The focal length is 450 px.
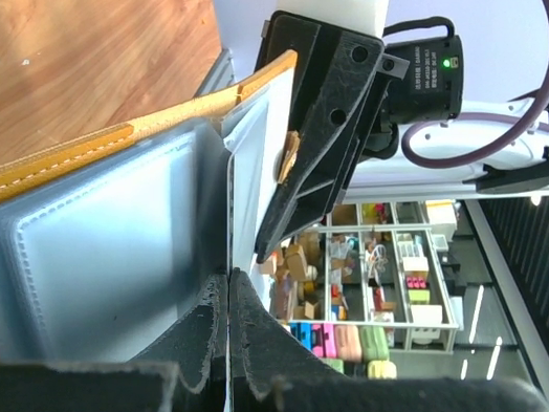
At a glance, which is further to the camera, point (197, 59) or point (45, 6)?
point (197, 59)

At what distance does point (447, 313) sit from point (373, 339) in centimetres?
83.9

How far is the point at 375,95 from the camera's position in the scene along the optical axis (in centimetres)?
24.5

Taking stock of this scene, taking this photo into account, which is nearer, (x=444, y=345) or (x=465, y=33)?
(x=465, y=33)

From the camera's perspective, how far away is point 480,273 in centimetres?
495.7

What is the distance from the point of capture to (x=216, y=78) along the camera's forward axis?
26.76 inches

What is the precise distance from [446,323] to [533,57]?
164.40 inches

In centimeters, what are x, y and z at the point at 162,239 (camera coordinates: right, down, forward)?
(-3.0, 0.9, 11.9)

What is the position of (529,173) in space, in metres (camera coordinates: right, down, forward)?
(0.267, -0.034, 0.501)

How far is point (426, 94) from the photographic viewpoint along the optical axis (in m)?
0.31

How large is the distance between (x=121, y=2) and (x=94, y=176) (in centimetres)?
34.7

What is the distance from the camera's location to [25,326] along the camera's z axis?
0.08 metres

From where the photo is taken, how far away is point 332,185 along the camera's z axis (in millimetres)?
235

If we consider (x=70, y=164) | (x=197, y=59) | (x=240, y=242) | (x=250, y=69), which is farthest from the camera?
(x=250, y=69)

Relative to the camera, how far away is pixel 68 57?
300 mm

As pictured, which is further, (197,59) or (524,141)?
(197,59)

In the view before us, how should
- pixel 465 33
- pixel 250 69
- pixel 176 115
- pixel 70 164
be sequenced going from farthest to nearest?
pixel 250 69
pixel 465 33
pixel 176 115
pixel 70 164

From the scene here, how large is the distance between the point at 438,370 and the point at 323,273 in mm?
1502

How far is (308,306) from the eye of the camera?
4844 millimetres

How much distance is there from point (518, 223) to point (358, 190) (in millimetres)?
4623

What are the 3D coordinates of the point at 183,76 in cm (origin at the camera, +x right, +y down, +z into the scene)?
(-10.9, -15.4, 53.7)

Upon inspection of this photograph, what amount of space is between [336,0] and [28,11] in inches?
7.11

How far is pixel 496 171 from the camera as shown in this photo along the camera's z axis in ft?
1.76
